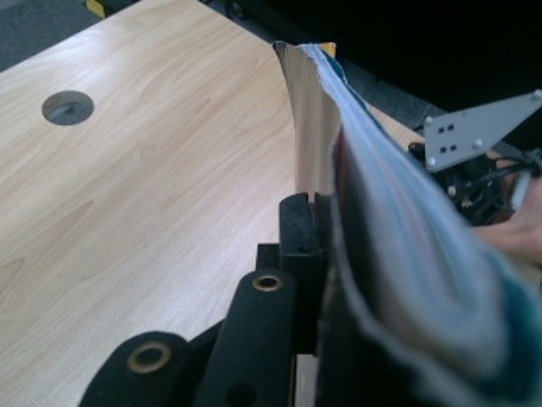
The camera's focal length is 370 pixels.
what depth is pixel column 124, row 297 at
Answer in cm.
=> Depth: 30.3 cm.
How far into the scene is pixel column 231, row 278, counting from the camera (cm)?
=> The camera is 32.9 cm from pixel column 231, row 278.
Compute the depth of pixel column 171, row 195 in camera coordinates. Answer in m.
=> It's roughly 0.359 m from the lens.
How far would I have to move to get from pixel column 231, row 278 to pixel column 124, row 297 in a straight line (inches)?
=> Roughly 3.5 in.
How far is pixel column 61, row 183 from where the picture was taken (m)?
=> Close to 0.344 m.
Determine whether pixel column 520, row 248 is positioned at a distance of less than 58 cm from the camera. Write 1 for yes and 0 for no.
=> 1
